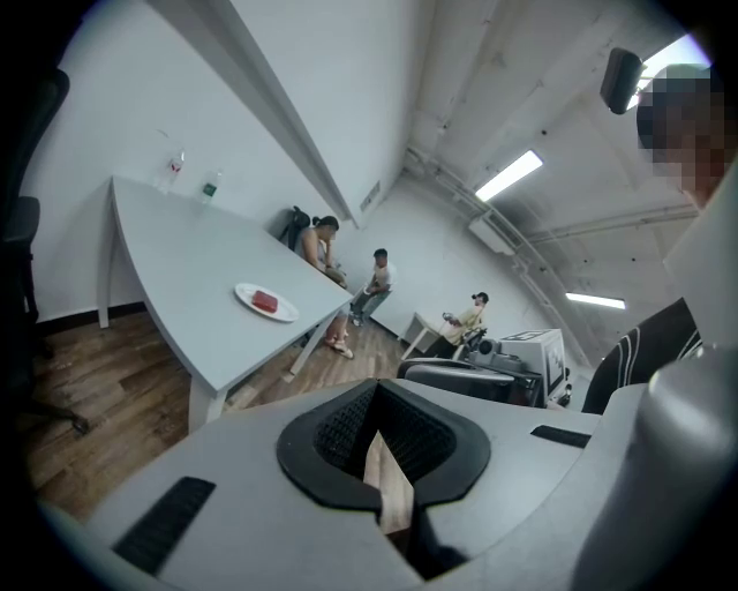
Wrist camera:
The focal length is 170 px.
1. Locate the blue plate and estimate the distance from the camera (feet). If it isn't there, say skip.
skip
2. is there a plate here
yes
